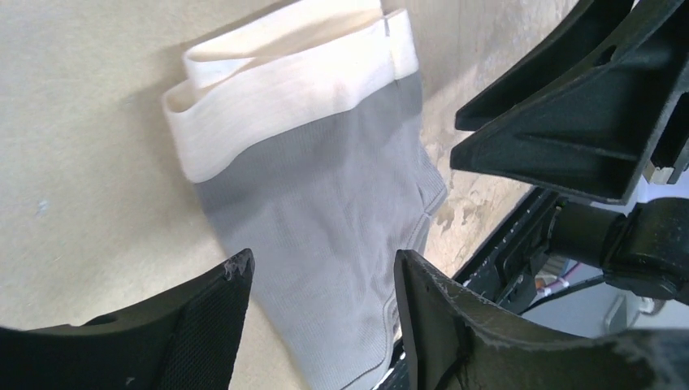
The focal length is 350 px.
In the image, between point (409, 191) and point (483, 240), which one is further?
point (483, 240)

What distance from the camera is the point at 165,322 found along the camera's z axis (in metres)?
0.075

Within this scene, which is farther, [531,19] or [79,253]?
[531,19]

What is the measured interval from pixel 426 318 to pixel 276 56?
14.5 centimetres

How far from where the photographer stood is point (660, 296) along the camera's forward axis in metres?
0.303

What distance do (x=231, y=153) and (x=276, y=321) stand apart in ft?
0.369

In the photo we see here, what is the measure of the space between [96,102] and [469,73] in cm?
24.4

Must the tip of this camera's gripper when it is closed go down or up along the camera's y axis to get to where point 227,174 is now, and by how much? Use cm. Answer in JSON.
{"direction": "up", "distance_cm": 3.7}

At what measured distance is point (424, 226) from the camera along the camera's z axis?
0.925 ft

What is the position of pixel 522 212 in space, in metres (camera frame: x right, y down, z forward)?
(0.184, 0.015, 0.372)

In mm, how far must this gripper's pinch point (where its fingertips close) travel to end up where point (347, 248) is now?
93

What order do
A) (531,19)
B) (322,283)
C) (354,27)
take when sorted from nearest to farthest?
(354,27) → (322,283) → (531,19)

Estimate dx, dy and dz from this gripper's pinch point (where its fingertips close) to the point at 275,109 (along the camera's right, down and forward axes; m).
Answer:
(-0.030, -0.070, 0.026)

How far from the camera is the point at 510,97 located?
0.204m

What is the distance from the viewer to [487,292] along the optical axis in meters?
0.365

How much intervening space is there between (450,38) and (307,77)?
130mm

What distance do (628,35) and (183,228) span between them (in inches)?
8.09

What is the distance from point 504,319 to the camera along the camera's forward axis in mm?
80

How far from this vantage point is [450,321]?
0.275 ft

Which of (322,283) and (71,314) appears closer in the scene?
(71,314)

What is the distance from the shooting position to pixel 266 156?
0.186 m

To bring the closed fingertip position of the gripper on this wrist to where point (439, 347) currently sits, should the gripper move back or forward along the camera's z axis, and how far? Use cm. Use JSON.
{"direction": "back", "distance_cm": 5.5}

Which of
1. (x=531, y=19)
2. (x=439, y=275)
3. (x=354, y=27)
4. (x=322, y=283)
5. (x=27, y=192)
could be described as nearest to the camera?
(x=439, y=275)

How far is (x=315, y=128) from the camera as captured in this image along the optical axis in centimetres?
19.6

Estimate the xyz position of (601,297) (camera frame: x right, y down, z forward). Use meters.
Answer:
(0.430, 0.169, 0.589)

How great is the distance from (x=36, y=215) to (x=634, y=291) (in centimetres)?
43.8

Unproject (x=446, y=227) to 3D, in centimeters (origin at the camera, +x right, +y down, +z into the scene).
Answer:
(8.4, 2.5, 30.2)
